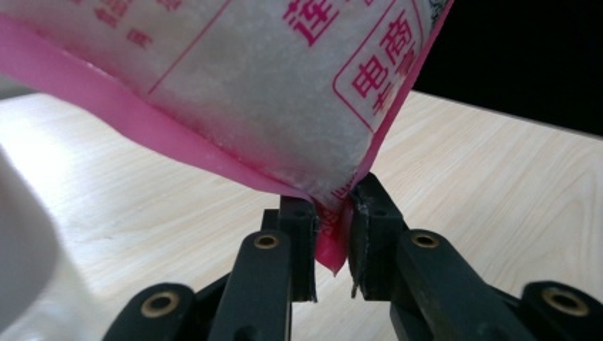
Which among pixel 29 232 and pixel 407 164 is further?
pixel 407 164

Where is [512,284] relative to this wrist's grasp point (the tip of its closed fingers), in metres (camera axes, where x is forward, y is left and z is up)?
(0.034, -0.092, -0.048)

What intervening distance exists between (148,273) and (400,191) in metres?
0.16

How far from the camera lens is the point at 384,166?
0.23 metres

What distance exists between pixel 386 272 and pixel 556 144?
0.877ft

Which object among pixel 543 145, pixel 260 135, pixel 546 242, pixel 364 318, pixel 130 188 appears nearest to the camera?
pixel 260 135

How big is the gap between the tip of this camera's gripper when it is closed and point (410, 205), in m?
0.10

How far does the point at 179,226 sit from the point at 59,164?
0.13 metres

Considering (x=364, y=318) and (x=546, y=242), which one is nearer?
(x=364, y=318)

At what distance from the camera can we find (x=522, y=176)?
0.22m

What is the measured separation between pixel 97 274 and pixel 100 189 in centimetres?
7.6

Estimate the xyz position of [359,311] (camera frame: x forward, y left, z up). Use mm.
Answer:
(137, -26, -63)

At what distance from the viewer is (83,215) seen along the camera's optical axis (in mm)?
186

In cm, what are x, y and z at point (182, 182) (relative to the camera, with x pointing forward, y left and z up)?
(21.2, 8.2, -0.8)

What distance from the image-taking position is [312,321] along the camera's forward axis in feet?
0.44

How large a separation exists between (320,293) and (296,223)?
83 millimetres

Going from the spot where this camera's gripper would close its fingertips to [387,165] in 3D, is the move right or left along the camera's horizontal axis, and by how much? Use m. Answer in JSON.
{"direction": "right", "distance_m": 0.056}

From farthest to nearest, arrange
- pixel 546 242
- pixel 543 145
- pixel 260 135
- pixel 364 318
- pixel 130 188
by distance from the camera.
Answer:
pixel 543 145, pixel 130 188, pixel 546 242, pixel 364 318, pixel 260 135

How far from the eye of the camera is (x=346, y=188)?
0.291 feet

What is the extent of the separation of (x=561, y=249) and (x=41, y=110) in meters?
0.45

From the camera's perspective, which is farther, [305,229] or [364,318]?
[364,318]

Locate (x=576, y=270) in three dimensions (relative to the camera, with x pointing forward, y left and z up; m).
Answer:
(0.154, -0.138, -0.050)

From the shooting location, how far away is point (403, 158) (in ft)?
0.80

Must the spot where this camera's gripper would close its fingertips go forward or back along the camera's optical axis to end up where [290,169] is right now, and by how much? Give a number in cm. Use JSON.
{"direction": "back", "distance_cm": 3.3}

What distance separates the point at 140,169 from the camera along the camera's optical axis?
22.4 centimetres

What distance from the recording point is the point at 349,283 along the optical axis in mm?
149

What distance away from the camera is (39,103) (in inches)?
13.10
